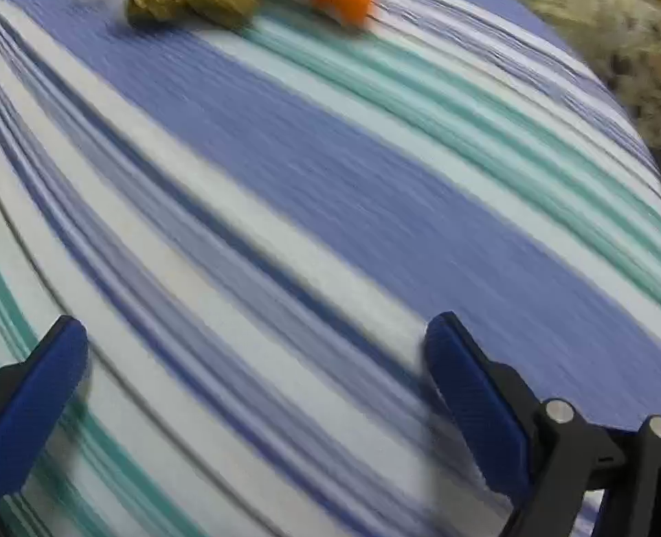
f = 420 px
Prompt: is the point at [319, 93] behind the point at [416, 417] depth-wise
Response: yes

Prompt: Distance of the point at [206, 259] from the lens?
Response: 13.1 centimetres

Prompt: Could you work out the distance between the point at [424, 242] and the point at [318, 262]?
Response: 3.7 centimetres

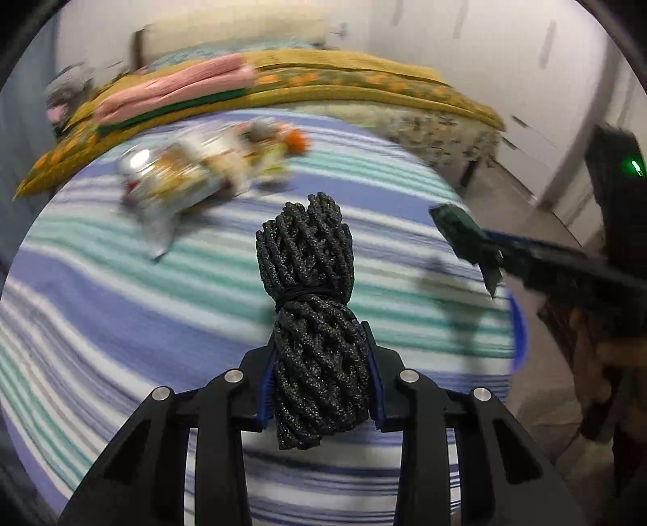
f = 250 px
Prompt: is the point at [339, 263] behind the point at [354, 357] depth-wise
Response: yes

Prompt: Distance of the point at [189, 141] from the lens?
Response: 18.7 centimetres

Prompt: Could you work out the distance between the point at [170, 83] and the point at [189, 141]?
Response: 31.1 centimetres

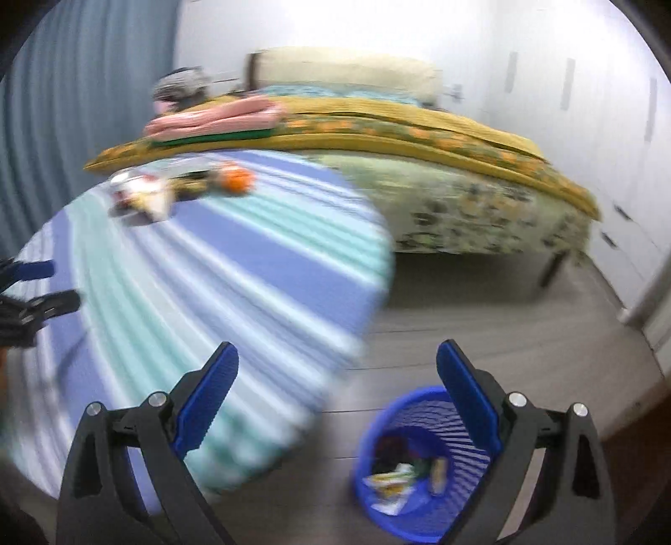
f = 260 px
Prompt: is the point at [475, 332] behind the point at [323, 397] depth-wise
Response: yes

Prompt: Distance of the point at [298, 455] from the lens?
Response: 46.9 centimetres

Prompt: Could you work out the distance between the point at [475, 332] and the point at [298, 455]?
Response: 64.1 centimetres

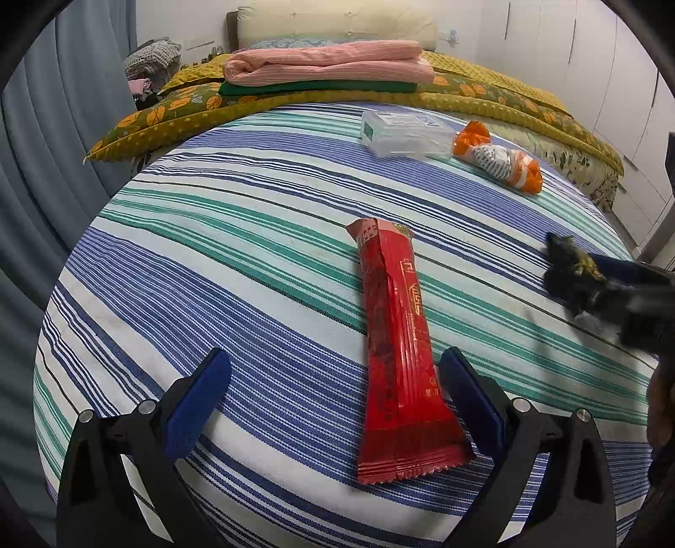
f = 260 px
Prompt: is the point at [479, 307] behind the point at [272, 226] depth-wise
Response: no

Prompt: Distance of the point at [380, 186] from the lens?
Response: 19.4 centimetres

Prompt: Could you work out the distance between the point at [202, 476] and the point at [341, 459]?
Response: 6.2 centimetres

